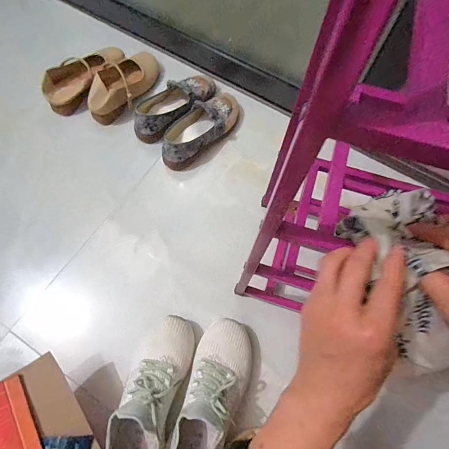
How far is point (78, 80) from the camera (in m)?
0.742
